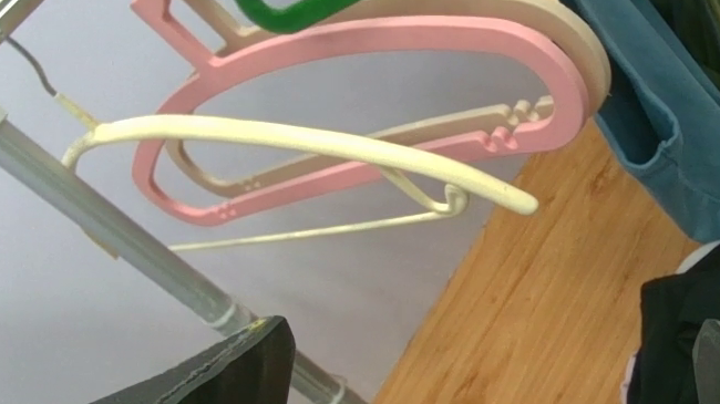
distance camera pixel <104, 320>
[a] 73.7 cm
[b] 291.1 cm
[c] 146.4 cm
a
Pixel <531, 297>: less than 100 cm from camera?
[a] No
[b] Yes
b
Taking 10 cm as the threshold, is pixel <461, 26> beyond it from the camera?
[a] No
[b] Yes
b
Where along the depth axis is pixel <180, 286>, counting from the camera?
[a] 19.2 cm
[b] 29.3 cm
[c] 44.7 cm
c
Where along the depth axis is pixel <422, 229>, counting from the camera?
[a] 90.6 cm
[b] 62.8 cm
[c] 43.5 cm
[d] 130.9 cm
a
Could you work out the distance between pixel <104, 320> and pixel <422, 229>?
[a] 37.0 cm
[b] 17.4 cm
a
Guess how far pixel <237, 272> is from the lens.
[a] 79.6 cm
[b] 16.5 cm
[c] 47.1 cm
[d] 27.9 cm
a
